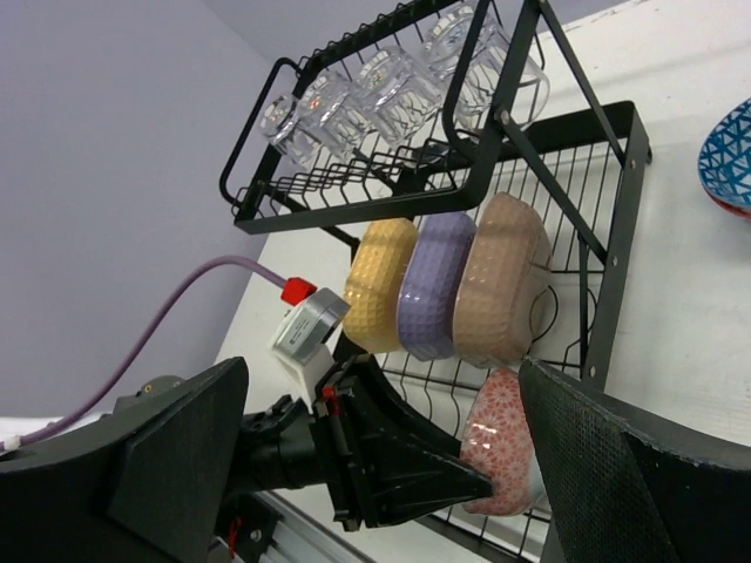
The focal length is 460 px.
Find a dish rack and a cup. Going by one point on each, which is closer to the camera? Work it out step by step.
Dish rack: at (575, 164), depth ≈ 48.5 cm
Cup: at (397, 90), depth ≈ 29.6 cm
Comparison: 29.6 < 48.5
Closer to the camera: cup
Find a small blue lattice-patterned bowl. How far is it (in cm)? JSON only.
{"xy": [725, 151], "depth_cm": 35.4}
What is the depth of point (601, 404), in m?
0.10
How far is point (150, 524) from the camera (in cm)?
8.2
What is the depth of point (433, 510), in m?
0.30
